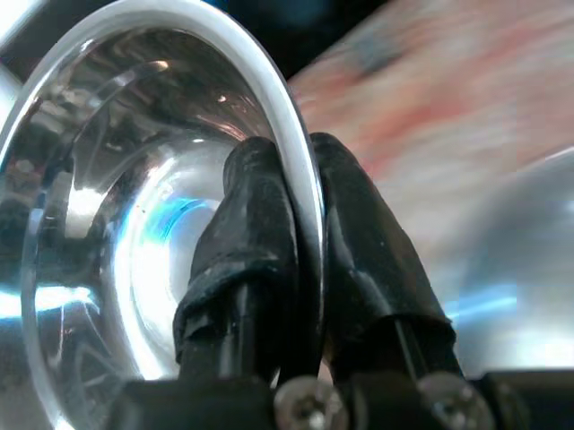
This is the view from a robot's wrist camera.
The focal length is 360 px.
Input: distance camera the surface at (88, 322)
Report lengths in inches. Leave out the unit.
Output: 5.7
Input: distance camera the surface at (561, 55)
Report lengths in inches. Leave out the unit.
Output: 11.0
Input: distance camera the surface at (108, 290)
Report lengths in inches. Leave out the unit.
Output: 5.8
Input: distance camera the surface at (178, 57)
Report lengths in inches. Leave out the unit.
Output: 4.1
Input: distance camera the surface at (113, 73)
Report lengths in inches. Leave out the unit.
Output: 4.7
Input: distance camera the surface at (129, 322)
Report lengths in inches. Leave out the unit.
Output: 5.7
